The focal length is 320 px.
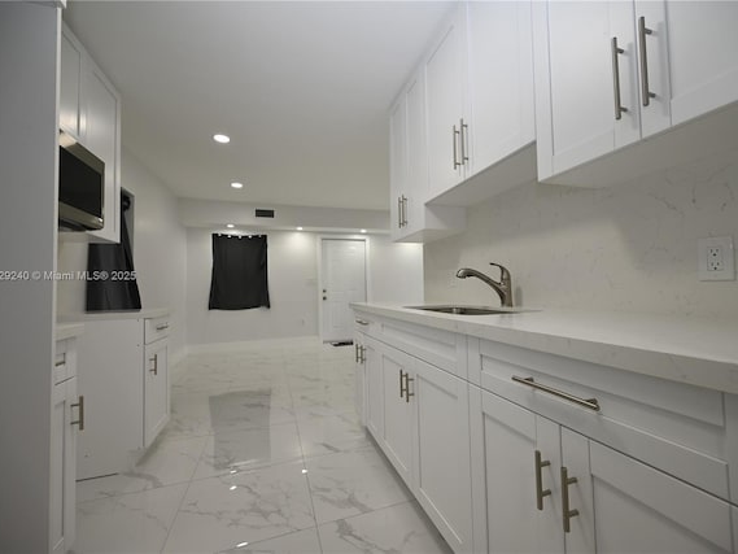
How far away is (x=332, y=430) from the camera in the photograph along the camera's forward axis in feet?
7.72

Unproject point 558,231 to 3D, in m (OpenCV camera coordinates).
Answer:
(0.85, -0.20, 1.38)

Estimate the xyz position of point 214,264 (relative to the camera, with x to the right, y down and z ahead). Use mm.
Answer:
(-2520, -217, 5437)

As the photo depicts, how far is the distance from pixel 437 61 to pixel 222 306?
4907 millimetres

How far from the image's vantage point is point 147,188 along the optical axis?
3650mm

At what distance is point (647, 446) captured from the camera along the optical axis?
1.68 ft

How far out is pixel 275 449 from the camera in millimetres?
2110

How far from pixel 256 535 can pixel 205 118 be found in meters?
2.76

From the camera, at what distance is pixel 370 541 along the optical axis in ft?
4.25

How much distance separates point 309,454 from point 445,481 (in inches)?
45.3

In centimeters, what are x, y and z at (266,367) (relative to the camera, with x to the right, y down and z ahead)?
(-133, 119, 430)

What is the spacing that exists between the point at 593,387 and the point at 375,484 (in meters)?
1.43

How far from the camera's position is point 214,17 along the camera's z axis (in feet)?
5.36

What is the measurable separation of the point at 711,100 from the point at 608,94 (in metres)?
0.25

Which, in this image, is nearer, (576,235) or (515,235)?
(576,235)

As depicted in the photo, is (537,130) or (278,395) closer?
(537,130)

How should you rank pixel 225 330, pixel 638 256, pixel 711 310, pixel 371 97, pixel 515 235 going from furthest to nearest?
pixel 225 330 → pixel 371 97 → pixel 515 235 → pixel 638 256 → pixel 711 310

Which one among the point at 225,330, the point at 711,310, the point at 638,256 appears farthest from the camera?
the point at 225,330

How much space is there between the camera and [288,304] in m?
5.82

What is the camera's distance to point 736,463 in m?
0.41

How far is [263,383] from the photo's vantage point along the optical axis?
3620 millimetres

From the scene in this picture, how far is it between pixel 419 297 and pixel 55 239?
6054 millimetres

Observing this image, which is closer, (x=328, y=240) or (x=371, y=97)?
(x=371, y=97)
